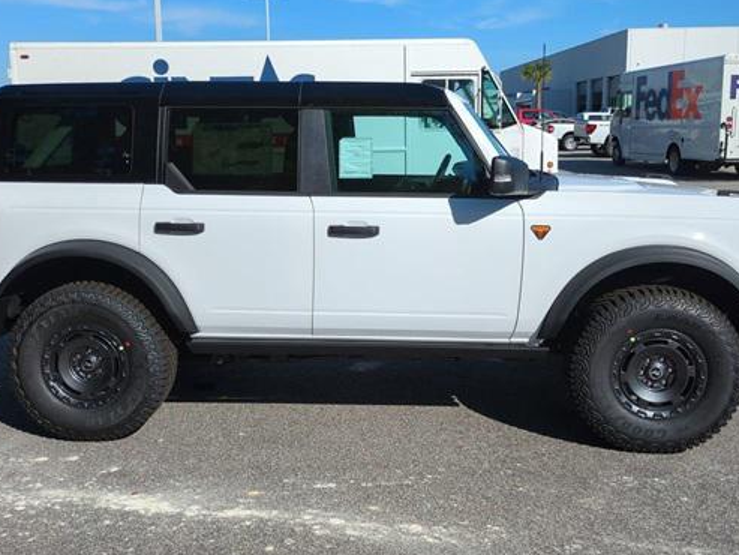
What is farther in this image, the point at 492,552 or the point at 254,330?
the point at 254,330

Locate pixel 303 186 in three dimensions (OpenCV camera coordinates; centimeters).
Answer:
(-35, -48, 408)

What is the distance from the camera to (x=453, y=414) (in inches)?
185

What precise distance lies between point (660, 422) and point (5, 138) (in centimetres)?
384

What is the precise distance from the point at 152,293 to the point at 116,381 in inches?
20.5

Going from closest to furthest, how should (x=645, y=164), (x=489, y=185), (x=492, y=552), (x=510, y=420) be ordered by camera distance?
(x=492, y=552)
(x=489, y=185)
(x=510, y=420)
(x=645, y=164)

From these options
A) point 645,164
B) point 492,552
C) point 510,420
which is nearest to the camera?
point 492,552

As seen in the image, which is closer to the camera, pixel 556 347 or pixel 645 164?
pixel 556 347

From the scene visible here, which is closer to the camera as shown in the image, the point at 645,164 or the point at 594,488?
the point at 594,488

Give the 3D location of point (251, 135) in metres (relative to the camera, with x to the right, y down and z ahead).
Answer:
(-0.64, -0.76, 4.13)

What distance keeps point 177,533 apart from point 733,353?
9.31 feet

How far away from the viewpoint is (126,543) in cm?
324

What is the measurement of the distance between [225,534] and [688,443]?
2.41 metres

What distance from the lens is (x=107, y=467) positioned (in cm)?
398

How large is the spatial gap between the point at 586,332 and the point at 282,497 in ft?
5.75

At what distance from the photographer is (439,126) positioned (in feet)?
13.4

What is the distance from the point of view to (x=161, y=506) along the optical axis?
3563 mm

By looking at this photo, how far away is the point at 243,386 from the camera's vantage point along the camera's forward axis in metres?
5.22

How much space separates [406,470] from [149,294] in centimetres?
172

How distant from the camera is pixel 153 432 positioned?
4.43 meters

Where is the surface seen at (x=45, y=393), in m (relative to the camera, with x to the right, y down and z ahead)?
(-1.78, 0.64, 4.25)

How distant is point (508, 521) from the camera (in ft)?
11.2

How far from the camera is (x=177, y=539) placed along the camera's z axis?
3273 millimetres
